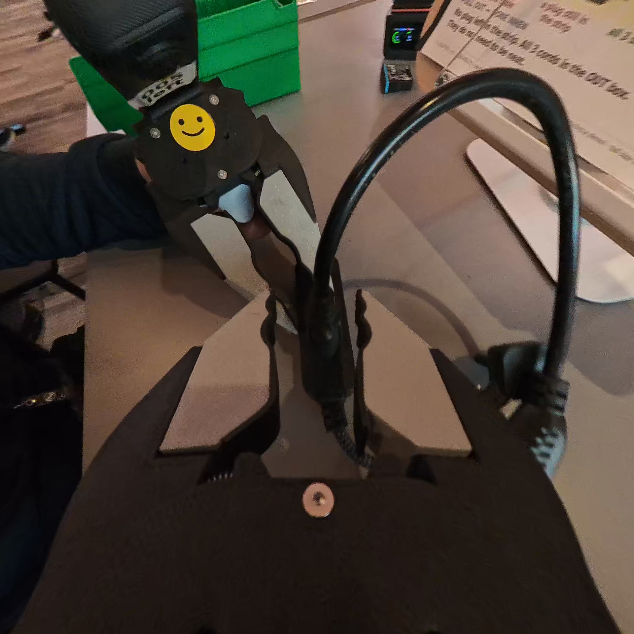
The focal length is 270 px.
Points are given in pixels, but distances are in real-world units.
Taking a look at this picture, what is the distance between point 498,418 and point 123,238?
0.364m

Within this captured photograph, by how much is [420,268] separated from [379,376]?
191 mm

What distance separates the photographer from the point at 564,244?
0.129m

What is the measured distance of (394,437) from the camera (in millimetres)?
65

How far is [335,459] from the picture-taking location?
7.16 inches

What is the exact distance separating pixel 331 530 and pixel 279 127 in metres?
0.452

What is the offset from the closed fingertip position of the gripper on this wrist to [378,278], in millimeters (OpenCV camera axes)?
(57, -22, 92)

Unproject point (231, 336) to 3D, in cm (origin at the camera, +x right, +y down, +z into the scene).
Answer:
(-3.1, 0.7, 9.8)

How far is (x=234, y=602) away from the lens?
3.9 centimetres

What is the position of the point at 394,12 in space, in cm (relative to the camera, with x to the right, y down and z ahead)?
(11.2, -44.1, 38.5)

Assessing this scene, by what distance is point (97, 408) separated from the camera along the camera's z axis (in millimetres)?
217

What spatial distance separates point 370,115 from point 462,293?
11.61 inches

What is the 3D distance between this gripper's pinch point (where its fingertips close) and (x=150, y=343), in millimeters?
177

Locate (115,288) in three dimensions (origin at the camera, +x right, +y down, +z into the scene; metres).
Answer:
(-0.206, -0.029, 0.272)

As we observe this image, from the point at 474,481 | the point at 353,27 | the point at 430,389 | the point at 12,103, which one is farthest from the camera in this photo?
the point at 12,103

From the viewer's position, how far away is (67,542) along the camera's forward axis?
0.047 m

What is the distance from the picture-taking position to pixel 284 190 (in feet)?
0.586

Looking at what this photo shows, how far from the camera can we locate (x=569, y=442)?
6.78 inches

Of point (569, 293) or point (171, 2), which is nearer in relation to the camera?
point (171, 2)

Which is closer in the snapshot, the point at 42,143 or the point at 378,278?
the point at 378,278

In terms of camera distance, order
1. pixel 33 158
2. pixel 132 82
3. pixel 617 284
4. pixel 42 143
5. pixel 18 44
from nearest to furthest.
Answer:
pixel 132 82 < pixel 617 284 < pixel 33 158 < pixel 42 143 < pixel 18 44

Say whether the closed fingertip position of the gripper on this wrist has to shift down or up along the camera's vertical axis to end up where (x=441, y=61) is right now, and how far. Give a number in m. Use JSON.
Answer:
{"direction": "up", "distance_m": 0.197}

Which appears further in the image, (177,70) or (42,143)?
(42,143)

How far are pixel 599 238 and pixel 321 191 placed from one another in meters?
0.266

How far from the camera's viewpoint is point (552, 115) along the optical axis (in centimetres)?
10.5

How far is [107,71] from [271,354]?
0.120 m

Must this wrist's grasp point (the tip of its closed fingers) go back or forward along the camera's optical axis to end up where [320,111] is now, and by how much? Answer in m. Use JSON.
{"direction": "forward", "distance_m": 0.229}
